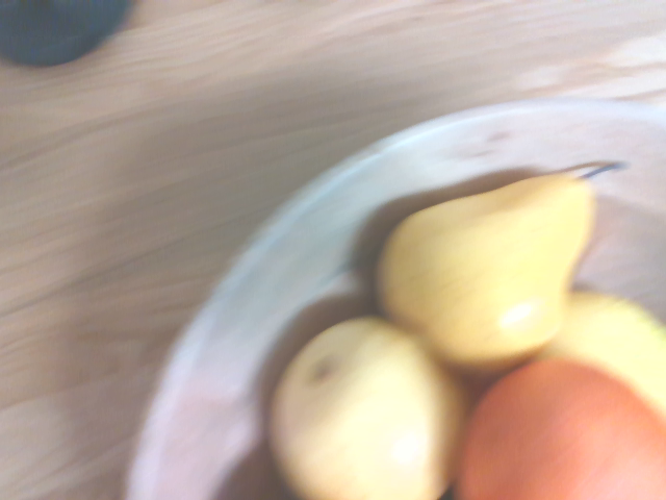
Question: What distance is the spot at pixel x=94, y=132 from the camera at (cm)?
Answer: 30.9 centimetres

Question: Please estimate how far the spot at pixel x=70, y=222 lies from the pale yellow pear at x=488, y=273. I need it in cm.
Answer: 19.9 centimetres

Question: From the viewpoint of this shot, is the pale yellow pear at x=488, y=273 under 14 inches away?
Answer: yes

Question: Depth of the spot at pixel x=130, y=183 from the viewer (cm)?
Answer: 30.5 centimetres

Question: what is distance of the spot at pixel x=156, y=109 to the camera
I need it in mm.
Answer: 310 millimetres

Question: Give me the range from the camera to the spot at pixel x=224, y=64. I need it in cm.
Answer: 31.2 centimetres

